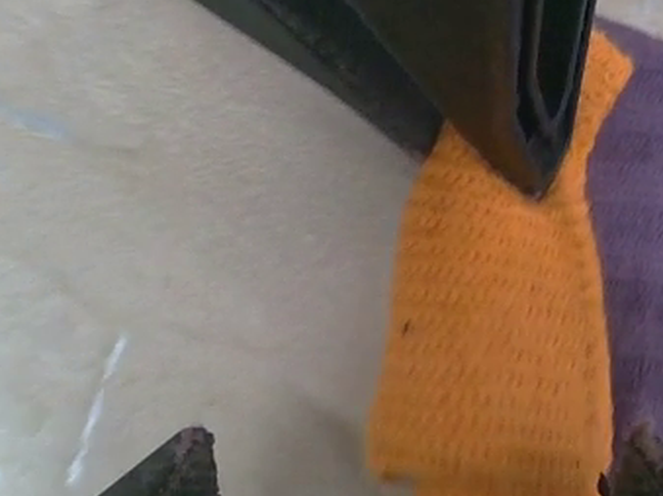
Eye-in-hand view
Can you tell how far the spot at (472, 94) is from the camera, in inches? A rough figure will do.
Approx. 3 in.

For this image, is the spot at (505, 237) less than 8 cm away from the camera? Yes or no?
No.

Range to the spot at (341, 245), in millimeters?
Approx. 131 mm.

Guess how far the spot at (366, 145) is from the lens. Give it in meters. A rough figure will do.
Approx. 0.14 m.

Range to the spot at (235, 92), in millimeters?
Approx. 134 mm.

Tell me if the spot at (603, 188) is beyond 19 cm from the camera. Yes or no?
No.

